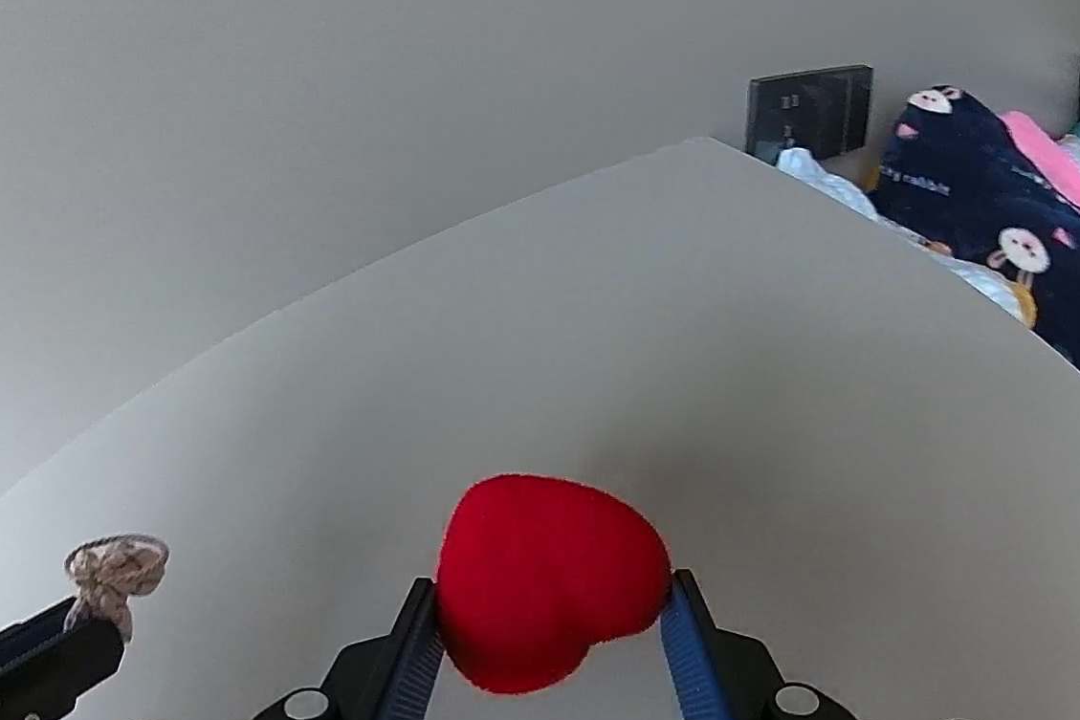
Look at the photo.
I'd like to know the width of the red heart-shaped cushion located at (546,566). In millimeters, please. Around 45 mm, I'd say.
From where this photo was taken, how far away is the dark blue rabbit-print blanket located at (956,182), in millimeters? It's about 366 mm away.
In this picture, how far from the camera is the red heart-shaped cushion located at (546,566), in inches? Around 4.3 in.
